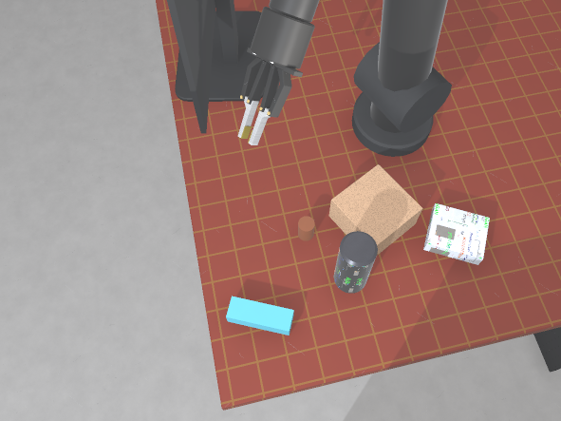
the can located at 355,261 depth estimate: 793 millimeters
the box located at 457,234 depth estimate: 920 millimeters
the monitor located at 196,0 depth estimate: 775 millimeters
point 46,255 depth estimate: 1872 millimeters
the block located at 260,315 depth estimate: 873 millimeters
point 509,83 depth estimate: 1079 millimeters
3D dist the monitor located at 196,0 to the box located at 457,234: 534 millimeters
